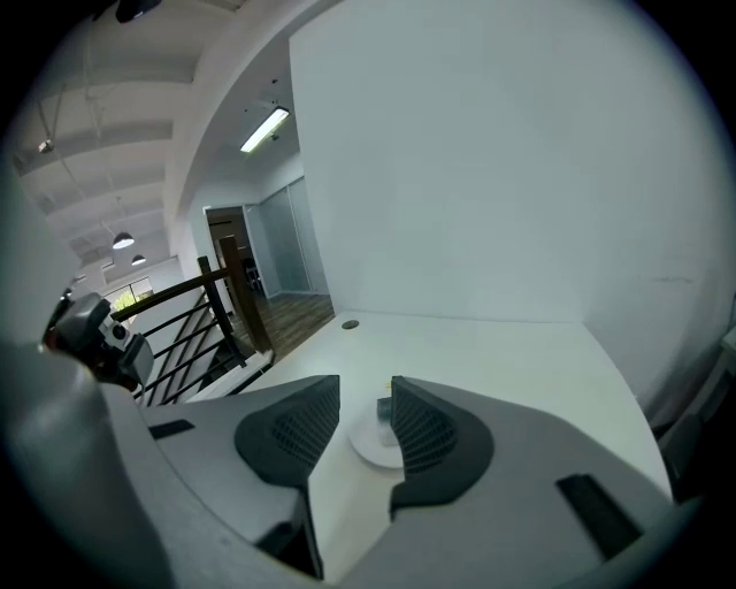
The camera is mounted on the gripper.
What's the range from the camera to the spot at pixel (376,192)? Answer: About 48.2 cm.
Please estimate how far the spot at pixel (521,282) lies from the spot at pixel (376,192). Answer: About 48.7 cm.
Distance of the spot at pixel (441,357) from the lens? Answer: About 37.7 cm.
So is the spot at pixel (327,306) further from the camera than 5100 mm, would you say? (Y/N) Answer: N.
